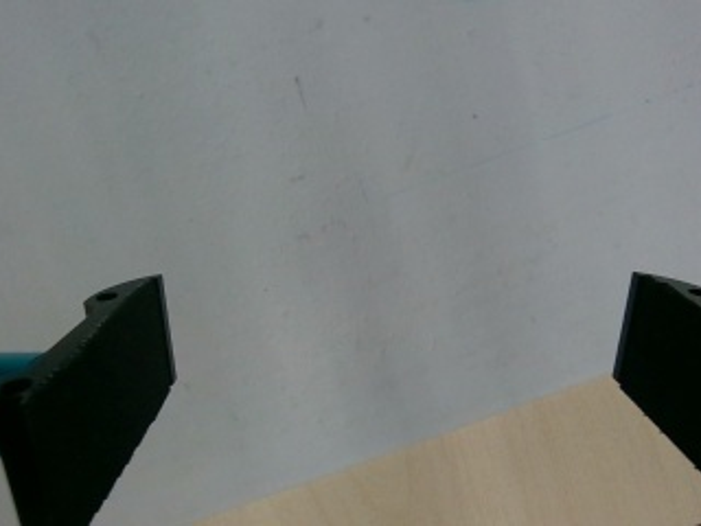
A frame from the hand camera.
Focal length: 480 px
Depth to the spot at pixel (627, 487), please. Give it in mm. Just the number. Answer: 273
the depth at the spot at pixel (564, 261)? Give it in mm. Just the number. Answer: 242
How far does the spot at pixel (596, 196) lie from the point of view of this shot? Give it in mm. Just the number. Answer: 240
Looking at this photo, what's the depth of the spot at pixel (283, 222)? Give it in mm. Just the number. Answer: 225
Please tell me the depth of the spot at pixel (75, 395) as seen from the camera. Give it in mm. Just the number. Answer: 64
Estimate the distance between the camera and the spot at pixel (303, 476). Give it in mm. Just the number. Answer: 242
